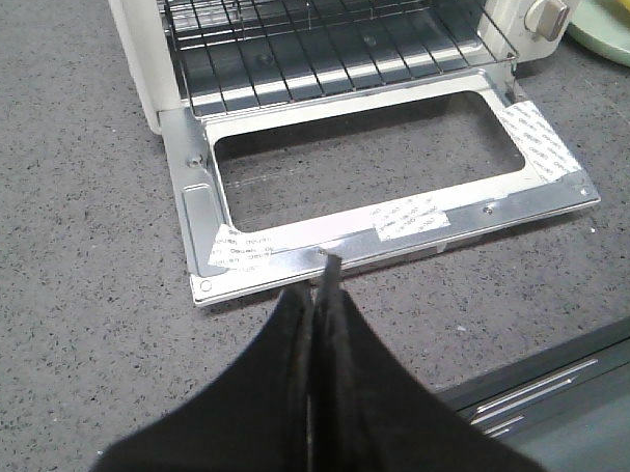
The front-to-back separation from the spot at pixel <315, 386> back to the spot at pixel <194, 132> is twenty-seven centimetres.
The distance from the camera to the spot at pixel <343, 72> is forty-one centimetres.
Comparing how far the spot at pixel <619, 322> and the spot at pixel <418, 419> are from the camera, the nearer is the spot at pixel <418, 419>.
Looking at the spot at pixel <102, 204> and the spot at pixel <85, 12>, the one further back is the spot at pixel <85, 12>.
The distance of the spot at pixel <315, 386> from the spot at pixel <619, 322> is about thirty-one centimetres.
The distance from the spot at pixel <343, 72> to the spot at pixel <102, 204> is twenty-one centimetres.
